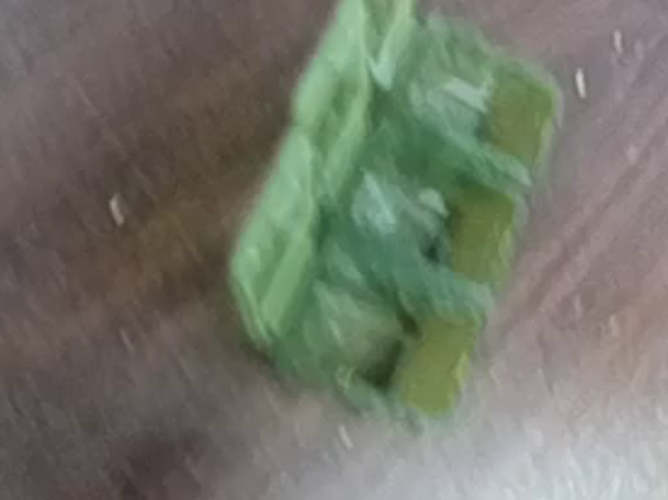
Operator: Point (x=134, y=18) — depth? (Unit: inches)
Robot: 7.3 in.
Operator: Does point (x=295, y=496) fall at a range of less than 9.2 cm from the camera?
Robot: No.
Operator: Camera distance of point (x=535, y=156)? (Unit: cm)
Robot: 18.5 cm.
